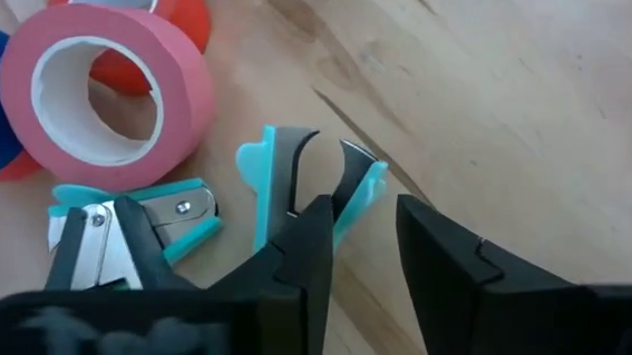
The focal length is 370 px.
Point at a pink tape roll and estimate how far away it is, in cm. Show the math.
Location: (110, 161)
Edges: (98, 187), (114, 9)
Size in pixels = sqrt((114 - 98)^2 + (187 - 9)^2) = 179 px
Real size ≈ 5.9 cm
Depth = focal length * real size / size in pixels = 370 * 5.9 / 179 = 12.2 cm
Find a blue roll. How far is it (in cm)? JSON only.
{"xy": [3, 148], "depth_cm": 12.8}
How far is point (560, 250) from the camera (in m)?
0.114
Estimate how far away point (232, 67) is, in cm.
15.6
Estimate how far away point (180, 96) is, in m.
0.118
